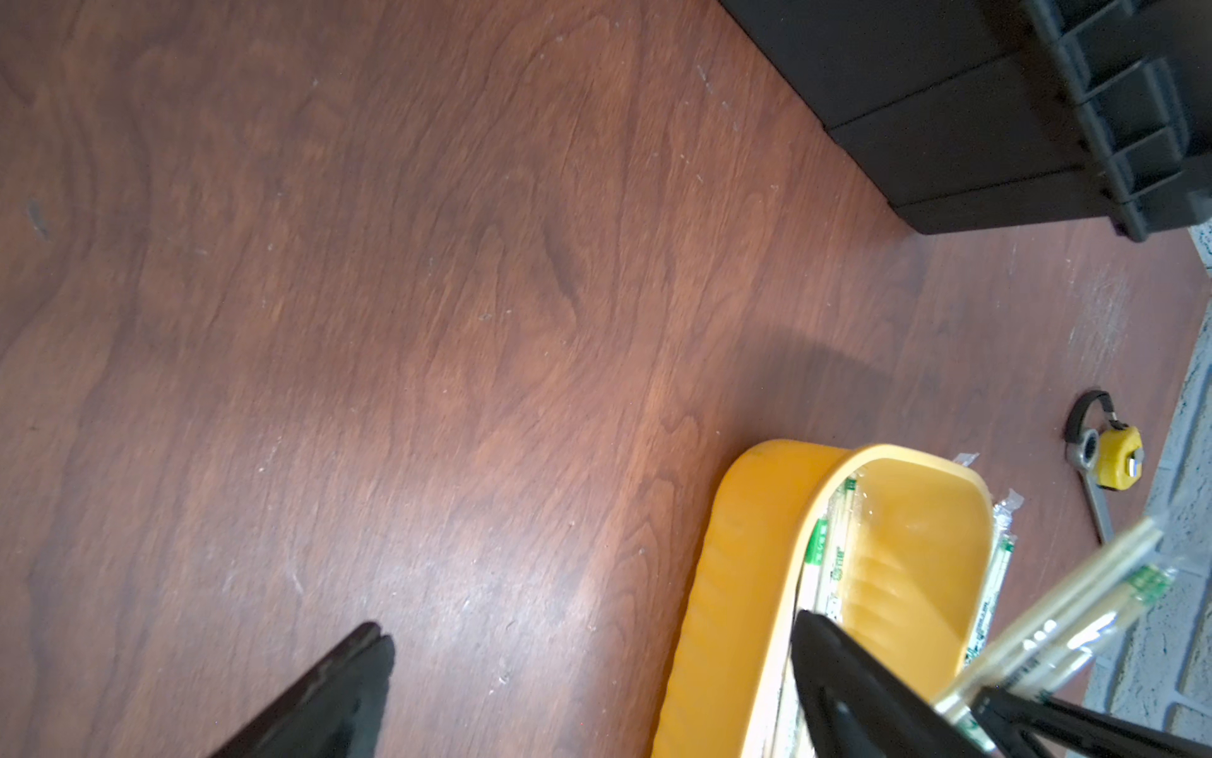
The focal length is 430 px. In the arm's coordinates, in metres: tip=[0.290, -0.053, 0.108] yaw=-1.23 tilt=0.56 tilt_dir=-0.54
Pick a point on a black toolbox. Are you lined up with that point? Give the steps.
Black toolbox: pixel (1033, 112)
Spot straight below the gripper: (500, 485)
Offset right in the image ≈ 0.198 m
Offset up in the image ≈ 0.141 m
Image right, in the arm's axes = (cos(yaw), sin(yaw)) = (cos(-1.23), sin(-1.23)) = (0.334, -0.942)
Image up, in the arm's axes = (-sin(yaw), cos(yaw)) = (0.942, 0.334)
Move = offset right × image right + offset up × image up = 0.198 × (0.334, -0.942) + 0.141 × (0.942, 0.334) = (0.199, -0.139) m
New position = tip + move = (0.290, -0.053) + (0.199, -0.139) = (0.489, -0.192) m
Distance to move = √(0.199² + (-0.139)²) = 0.243 m
Lined up (within 0.02 m)? 0.243 ≥ 0.02, so no
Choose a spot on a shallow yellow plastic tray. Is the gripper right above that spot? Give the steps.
Shallow yellow plastic tray: pixel (919, 556)
Spot straight below the gripper: (500, 485)
Offset right in the image ≈ 0.256 m
Offset up in the image ≈ -0.075 m
Image right, in the arm's axes = (cos(yaw), sin(yaw)) = (cos(-1.23), sin(-1.23)) = (0.334, -0.942)
Image up, in the arm's axes = (-sin(yaw), cos(yaw)) = (0.942, 0.334)
Move = offset right × image right + offset up × image up = 0.256 × (0.334, -0.942) + (-0.075) × (0.942, 0.334) = (0.015, -0.266) m
New position = tip + move = (0.290, -0.053) + (0.015, -0.266) = (0.305, -0.319) m
Distance to move = √(0.015² + (-0.266)²) = 0.266 m
Lined up (within 0.02 m)? 0.266 ≥ 0.02, so no
